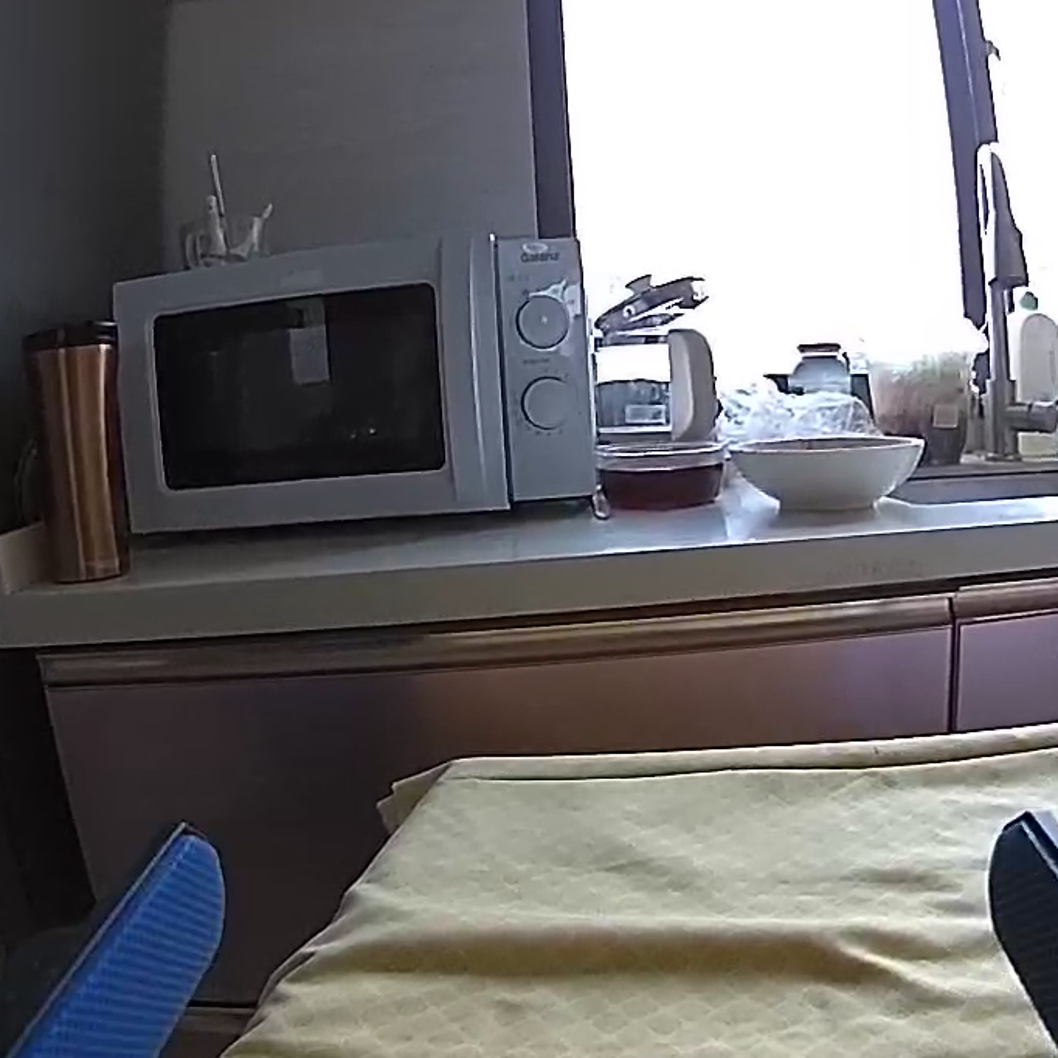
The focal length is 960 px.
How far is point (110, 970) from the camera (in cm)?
8.0
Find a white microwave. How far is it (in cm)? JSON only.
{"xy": [391, 376], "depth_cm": 81.8}
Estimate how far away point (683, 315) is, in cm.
116.1
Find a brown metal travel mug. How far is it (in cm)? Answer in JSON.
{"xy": [72, 362], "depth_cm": 65.3}
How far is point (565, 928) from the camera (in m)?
0.334
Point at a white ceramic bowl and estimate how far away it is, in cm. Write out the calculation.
Location: (813, 473)
Edges: (745, 480), (912, 468)
Size in the image = sqrt((912 - 745)^2 + (480 - 468)^2) = 167 px
Physical size ≈ 15.3 cm
Distance = focal length * physical size / size in the image = 960 * 15.3 / 167 = 88.0 cm
